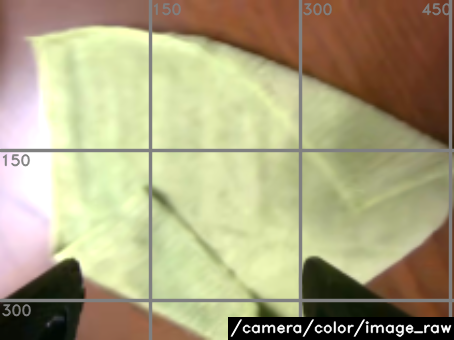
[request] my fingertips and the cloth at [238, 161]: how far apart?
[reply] ~14.8cm.
